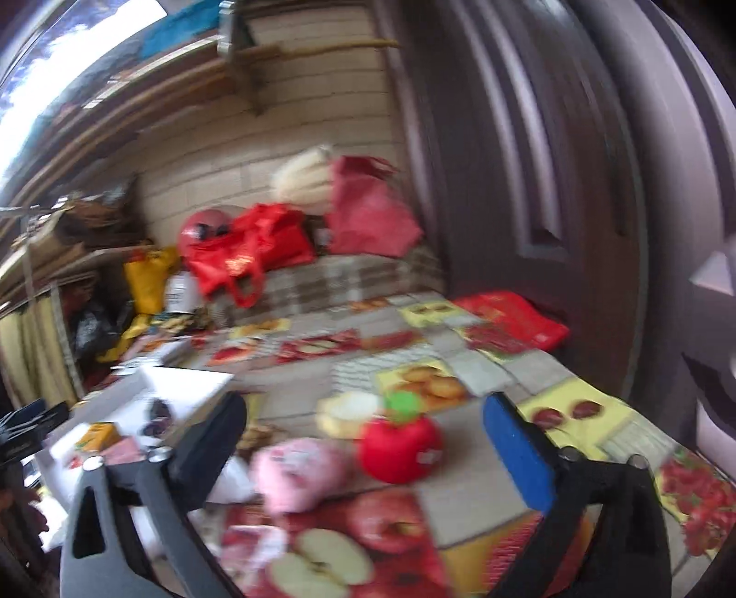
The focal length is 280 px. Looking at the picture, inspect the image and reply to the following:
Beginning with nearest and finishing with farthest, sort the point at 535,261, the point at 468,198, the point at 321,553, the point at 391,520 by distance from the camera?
1. the point at 321,553
2. the point at 391,520
3. the point at 535,261
4. the point at 468,198

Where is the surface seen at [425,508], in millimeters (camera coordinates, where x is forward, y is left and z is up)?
(166, -44, -142)

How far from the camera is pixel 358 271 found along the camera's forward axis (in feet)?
2.63

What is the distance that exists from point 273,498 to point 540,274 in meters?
0.74

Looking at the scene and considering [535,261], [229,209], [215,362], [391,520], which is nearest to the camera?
[391,520]

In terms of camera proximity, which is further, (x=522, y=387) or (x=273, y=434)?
(x=522, y=387)

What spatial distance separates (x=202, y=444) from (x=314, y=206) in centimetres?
90.3

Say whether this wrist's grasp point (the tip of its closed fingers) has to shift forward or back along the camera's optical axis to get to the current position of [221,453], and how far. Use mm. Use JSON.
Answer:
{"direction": "back", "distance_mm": 49}

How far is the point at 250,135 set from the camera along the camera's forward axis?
3.188 ft

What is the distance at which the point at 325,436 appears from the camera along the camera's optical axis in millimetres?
272

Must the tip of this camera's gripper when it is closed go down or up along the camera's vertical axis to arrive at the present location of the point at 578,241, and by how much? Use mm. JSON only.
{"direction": "up", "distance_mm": 187}

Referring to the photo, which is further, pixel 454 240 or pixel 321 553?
pixel 454 240

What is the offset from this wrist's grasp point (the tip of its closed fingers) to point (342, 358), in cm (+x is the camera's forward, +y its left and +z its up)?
(32.1, 3.6, -3.8)

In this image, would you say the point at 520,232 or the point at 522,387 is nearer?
the point at 522,387

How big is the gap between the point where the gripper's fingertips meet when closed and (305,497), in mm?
108

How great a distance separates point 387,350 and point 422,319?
5.48 inches

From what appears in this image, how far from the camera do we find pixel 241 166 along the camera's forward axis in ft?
3.29

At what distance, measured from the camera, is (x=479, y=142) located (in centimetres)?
73.0

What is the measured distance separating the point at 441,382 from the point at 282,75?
1.37 m

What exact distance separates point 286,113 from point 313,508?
51.46 inches

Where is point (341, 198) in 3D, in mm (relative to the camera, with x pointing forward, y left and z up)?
(766, 68, 325)

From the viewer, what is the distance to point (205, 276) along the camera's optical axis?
0.77 metres

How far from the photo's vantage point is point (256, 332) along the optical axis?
64.9 centimetres

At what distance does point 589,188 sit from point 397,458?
434 mm

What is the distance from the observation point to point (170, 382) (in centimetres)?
37.4

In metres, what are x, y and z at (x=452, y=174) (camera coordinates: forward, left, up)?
(0.750, -0.263, 0.411)

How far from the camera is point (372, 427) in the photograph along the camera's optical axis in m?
0.21
